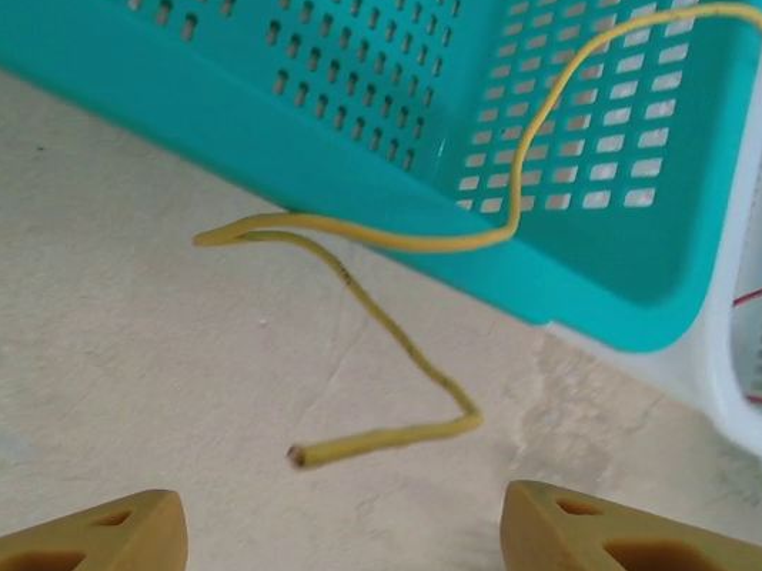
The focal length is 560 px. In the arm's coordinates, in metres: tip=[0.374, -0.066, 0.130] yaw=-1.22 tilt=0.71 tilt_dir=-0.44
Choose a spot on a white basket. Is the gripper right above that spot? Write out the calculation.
White basket: at (747, 366)
Where the gripper would land: (166, 413)
Offset right in the image ~ 0.365 m
Offset up in the image ~ 0.003 m
Image right, in the arm's axes = (cos(yaw), sin(yaw)) = (cos(-1.22), sin(-1.22)) = (0.344, -0.939)
Image up, in the arm's axes = (-sin(yaw), cos(yaw)) = (0.939, 0.344)
Move = offset right * image right + offset up * image up = 0.365 * (0.344, -0.939) + 0.003 * (0.939, 0.344) = (0.128, -0.342) m
Goal = tip + move = (0.374, -0.066) + (0.128, -0.342) = (0.502, -0.408) m
Length of the move = sqrt(0.128**2 + (-0.342)**2) = 0.365 m
Lined up (within 0.02 m)? 0.365 >= 0.02, so no
